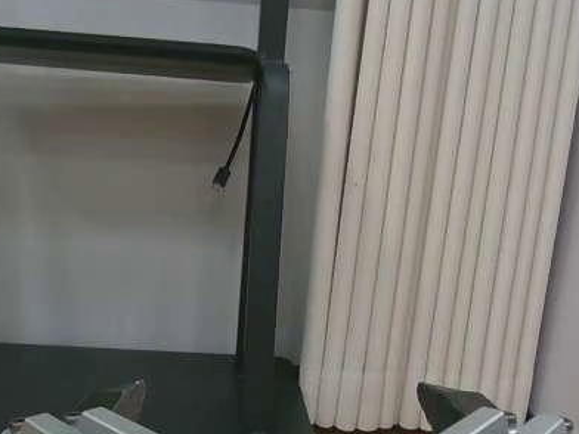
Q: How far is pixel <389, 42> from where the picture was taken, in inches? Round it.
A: 34
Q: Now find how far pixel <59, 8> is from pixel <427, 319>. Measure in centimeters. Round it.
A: 79
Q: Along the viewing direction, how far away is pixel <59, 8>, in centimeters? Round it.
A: 96
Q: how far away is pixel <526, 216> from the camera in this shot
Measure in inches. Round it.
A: 36
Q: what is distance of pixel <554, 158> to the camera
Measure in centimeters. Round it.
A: 91
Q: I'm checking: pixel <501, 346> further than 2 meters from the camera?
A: no
